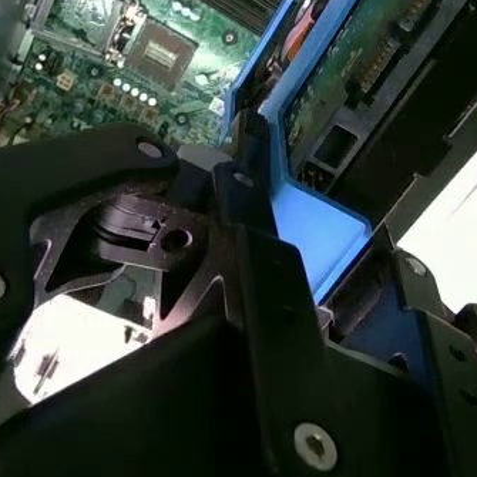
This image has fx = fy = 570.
the processor chip at pixel <161, 56> distance from viewpoint: 0.425 m
width of the processor chip at pixel <161, 56> in scene: 0.041 m
